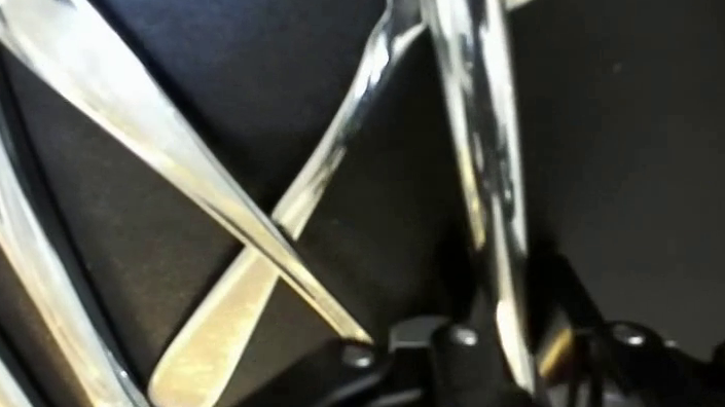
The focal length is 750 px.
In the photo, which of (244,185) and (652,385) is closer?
(652,385)

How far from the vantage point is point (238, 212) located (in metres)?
0.16

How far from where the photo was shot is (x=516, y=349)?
0.514ft

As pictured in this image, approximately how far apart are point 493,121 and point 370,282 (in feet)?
0.17

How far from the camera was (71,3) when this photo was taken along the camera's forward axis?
0.14m

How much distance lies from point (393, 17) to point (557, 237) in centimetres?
6.2

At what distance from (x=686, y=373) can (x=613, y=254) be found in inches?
2.41

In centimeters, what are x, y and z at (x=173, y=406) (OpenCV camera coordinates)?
(-4.6, 5.0, 18.4)

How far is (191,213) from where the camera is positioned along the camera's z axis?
6.26 inches

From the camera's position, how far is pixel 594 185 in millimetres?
162

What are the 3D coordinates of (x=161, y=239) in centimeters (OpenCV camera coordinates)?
(-4.3, 0.8, 16.2)

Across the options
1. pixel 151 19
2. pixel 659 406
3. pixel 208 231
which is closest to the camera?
pixel 659 406

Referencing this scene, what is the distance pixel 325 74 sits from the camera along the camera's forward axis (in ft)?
0.48

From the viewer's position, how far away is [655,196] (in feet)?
0.54

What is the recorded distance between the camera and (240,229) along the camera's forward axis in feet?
0.53

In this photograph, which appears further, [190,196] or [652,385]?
[190,196]

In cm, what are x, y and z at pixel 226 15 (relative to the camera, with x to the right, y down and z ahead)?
(-2.5, -3.4, 14.0)

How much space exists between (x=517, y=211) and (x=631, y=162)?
0.03 meters

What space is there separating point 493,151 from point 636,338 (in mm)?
43

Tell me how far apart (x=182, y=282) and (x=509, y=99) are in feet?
0.27

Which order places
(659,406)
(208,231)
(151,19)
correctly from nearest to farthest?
(659,406) → (151,19) → (208,231)

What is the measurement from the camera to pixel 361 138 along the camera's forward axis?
0.15m

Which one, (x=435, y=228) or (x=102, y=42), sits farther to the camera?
(x=435, y=228)
